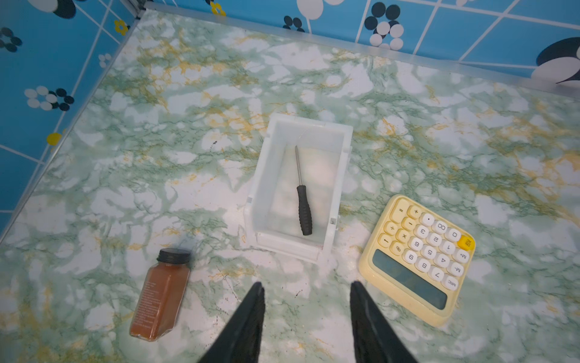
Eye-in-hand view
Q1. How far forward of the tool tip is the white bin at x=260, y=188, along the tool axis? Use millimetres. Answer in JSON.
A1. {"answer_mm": 187}

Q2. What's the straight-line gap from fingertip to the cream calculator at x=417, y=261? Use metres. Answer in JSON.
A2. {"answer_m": 0.254}

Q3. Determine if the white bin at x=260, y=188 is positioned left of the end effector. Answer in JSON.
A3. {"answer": true}

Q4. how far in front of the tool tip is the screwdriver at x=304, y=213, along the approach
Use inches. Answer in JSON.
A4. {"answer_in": 7.7}

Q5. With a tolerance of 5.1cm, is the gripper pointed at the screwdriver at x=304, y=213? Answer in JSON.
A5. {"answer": false}

